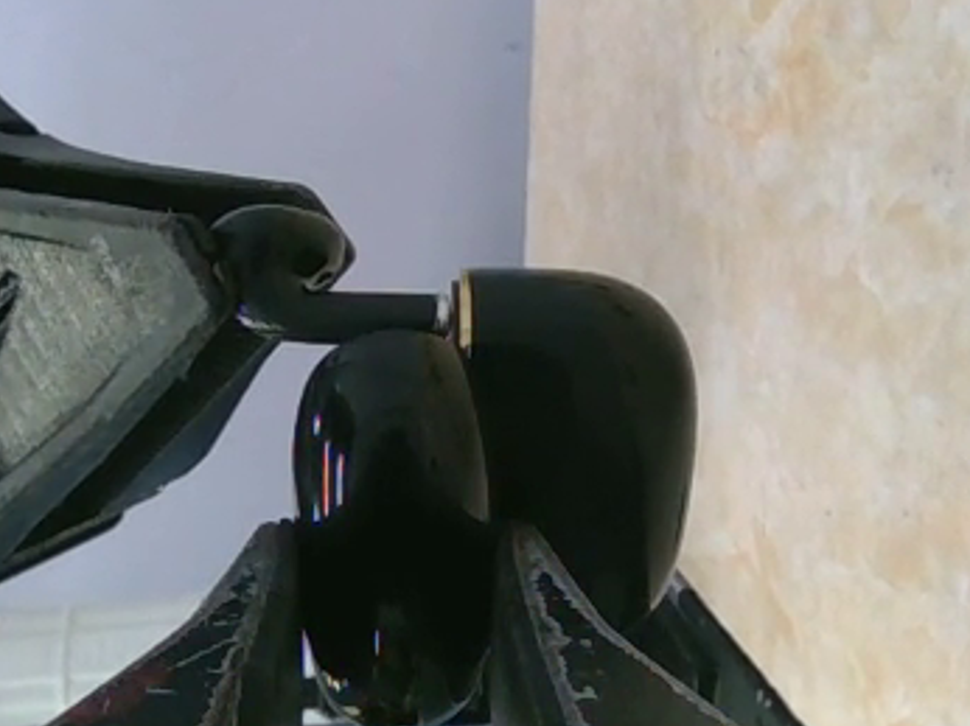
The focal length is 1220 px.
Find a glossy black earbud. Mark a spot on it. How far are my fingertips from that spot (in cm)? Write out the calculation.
Where the fingertips would meet: at (408, 546), depth ≈ 14.9 cm
Glossy black earbud: at (385, 438), depth ≈ 12.7 cm
Ahead = object depth − fingertip depth = 12.7 − 14.9 = -2.2 cm
Right of the fingertips ≈ -0.2 cm
Down from the fingertips ≈ -1.4 cm
Straight-line distance = √(ahead² + right² + down²) = √((-2.2)² + (-0.2)² + (-1.4)²) = 2.6 cm
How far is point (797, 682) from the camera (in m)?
0.42
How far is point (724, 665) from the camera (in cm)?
47.6
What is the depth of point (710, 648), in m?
0.49
